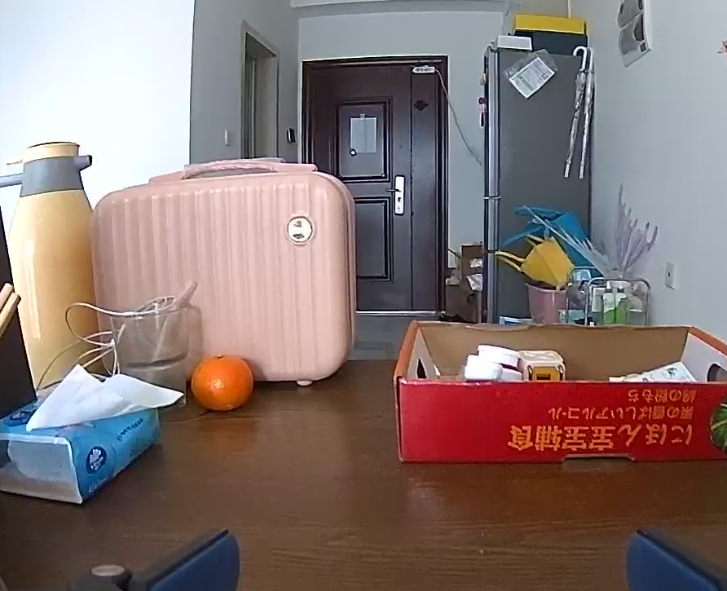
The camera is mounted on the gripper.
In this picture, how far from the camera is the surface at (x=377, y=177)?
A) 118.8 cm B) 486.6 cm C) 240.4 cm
B
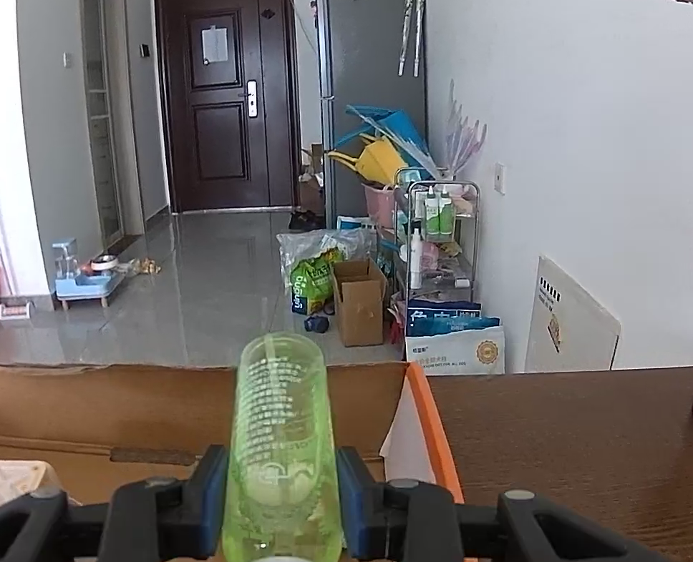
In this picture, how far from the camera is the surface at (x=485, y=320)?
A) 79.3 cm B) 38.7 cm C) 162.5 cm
C
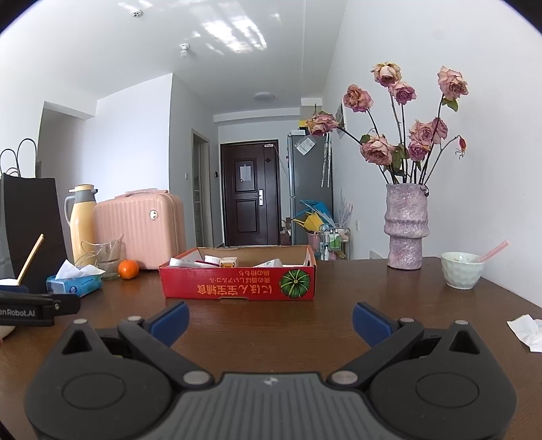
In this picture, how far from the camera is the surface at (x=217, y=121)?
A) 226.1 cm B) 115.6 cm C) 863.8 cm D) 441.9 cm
D
